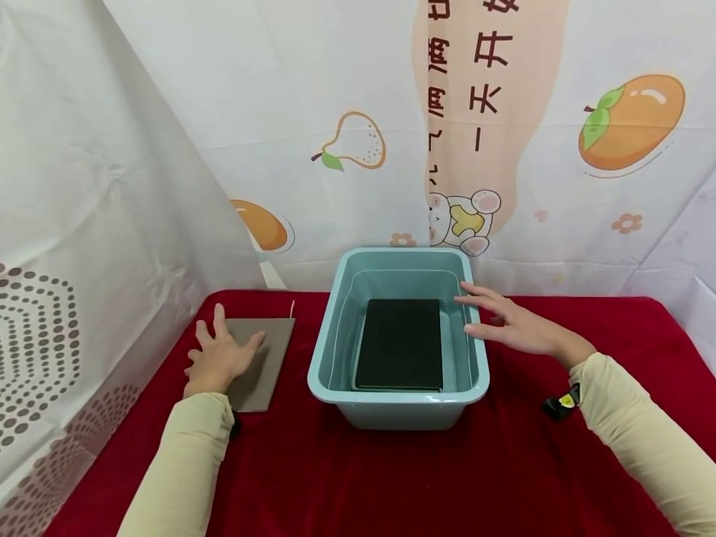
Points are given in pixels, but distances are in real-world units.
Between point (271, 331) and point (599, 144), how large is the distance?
2.202 feet

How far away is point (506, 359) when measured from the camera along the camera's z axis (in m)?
0.593

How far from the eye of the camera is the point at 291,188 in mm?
611

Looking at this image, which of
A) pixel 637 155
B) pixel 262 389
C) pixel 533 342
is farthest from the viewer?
pixel 262 389

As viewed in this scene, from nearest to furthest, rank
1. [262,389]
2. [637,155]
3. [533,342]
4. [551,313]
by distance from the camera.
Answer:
[533,342] < [637,155] < [262,389] < [551,313]

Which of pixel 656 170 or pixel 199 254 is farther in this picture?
pixel 199 254

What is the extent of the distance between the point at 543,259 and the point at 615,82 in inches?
13.42

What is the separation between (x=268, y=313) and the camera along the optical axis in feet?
2.474

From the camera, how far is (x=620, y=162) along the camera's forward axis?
480 mm

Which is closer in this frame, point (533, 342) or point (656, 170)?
point (533, 342)

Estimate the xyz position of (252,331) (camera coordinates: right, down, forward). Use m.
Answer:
(-0.201, 0.137, 0.709)

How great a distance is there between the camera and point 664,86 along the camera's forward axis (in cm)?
40.5

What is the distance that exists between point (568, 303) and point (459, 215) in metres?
0.356

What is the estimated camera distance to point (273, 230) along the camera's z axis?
2.212 feet

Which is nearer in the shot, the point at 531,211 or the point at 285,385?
the point at 531,211

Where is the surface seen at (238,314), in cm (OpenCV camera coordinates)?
(-23.8, 10.3, 74.9)

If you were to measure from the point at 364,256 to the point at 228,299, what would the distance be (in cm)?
34.3

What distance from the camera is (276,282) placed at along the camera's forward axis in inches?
31.36

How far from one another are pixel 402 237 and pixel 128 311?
1.442 ft

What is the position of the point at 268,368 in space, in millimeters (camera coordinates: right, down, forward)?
(-158, 200, 656)

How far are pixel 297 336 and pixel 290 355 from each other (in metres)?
0.047

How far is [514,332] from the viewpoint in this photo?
0.428 meters

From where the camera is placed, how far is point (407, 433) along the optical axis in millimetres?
522
